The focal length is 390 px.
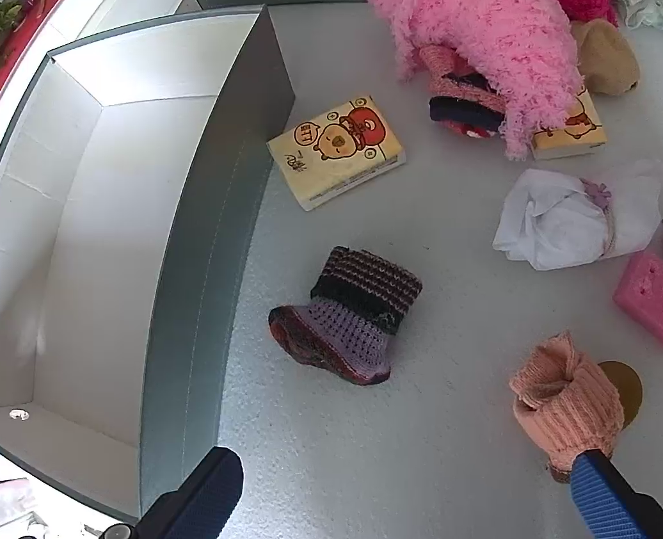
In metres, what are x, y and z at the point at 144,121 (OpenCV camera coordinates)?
(-0.173, -0.138, 0.313)

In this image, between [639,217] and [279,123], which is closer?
[639,217]

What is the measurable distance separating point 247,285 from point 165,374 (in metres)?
0.099

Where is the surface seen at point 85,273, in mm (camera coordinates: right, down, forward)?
(-214, -6, 294)

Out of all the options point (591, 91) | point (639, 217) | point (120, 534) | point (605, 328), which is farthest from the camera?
point (591, 91)

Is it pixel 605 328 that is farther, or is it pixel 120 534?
pixel 605 328

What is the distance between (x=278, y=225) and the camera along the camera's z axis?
273 mm

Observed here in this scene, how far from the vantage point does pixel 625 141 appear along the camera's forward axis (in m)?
0.243

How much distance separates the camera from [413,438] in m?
0.228

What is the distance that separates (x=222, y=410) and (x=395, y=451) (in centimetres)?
12.2

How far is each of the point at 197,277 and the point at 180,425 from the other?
0.081m

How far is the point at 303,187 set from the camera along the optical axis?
0.253 metres

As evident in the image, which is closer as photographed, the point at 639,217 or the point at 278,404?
the point at 639,217

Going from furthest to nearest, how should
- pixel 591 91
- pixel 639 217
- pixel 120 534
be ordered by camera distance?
pixel 591 91
pixel 639 217
pixel 120 534

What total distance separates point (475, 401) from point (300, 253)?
0.150m

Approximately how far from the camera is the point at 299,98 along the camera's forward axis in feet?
0.963

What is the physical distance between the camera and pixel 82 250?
0.981 feet

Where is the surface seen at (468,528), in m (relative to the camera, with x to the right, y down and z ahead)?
(0.086, 0.171, 0.208)

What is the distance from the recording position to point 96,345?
0.914ft

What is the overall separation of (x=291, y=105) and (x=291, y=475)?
0.883 feet

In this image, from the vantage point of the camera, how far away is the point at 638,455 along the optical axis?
19.4 cm

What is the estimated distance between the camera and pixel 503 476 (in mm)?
212

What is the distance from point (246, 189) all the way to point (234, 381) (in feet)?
0.418
